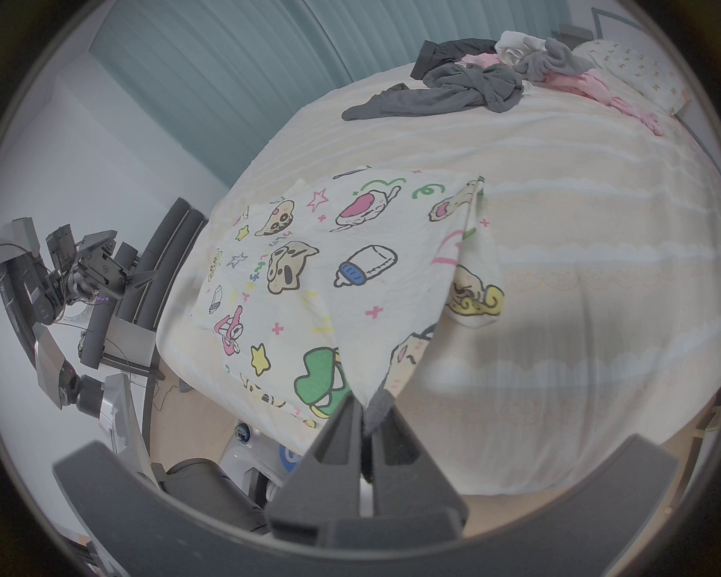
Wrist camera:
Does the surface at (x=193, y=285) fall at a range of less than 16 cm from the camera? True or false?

false

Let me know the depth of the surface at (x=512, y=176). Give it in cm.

~13.4 cm

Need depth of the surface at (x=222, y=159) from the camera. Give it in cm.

~145.4 cm

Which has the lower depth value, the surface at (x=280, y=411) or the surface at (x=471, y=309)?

the surface at (x=471, y=309)

